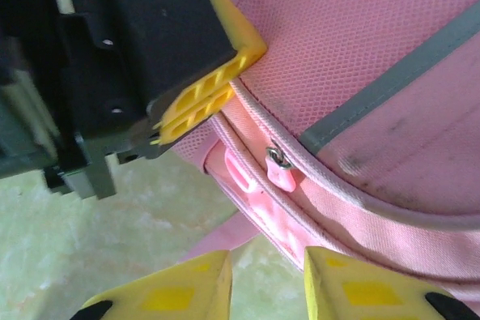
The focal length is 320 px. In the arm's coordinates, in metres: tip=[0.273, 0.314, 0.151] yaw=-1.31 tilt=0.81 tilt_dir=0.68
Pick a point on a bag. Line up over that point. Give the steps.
Bag: pixel (364, 142)
Going straight down, the gripper lands at: (290, 258)
Gap right in the image ≈ 0.029 m
Gap up in the image ≈ 0.039 m
Image right, in the arm's axes = (cos(yaw), sin(yaw)) = (cos(-1.31), sin(-1.31)) = (0.258, -0.966)
Image up, in the arm's axes = (-sin(yaw), cos(yaw)) = (0.966, 0.258)
Move = gap right × image right + gap up × image up = 0.029 × (0.258, -0.966) + 0.039 × (0.966, 0.258) = (0.045, -0.018) m
Goal = tip + move = (0.273, 0.314) + (0.045, -0.018) = (0.318, 0.296) m
Length of the move = √(0.045² + (-0.018)²) = 0.048 m
Lined up before moving (within 0.02 m)? 0.048 ≥ 0.02, so no
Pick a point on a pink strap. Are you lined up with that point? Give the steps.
Pink strap: pixel (236, 232)
Going straight down, the gripper lands at: (290, 258)
Gap right in the image ≈ -0.082 m
Gap up in the image ≈ 0.011 m
Image right, in the arm's axes = (cos(yaw), sin(yaw)) = (cos(-1.31), sin(-1.31)) = (0.258, -0.966)
Image up, in the arm's axes = (-sin(yaw), cos(yaw)) = (0.966, 0.258)
Move = gap right × image right + gap up × image up = -0.082 × (0.258, -0.966) + 0.011 × (0.966, 0.258) = (-0.011, 0.082) m
Goal = tip + move = (0.273, 0.314) + (-0.011, 0.082) = (0.262, 0.396) m
Length of the move = √((-0.011)² + 0.082²) = 0.083 m
Lined up (within 0.02 m)? 0.083 ≥ 0.02, so no
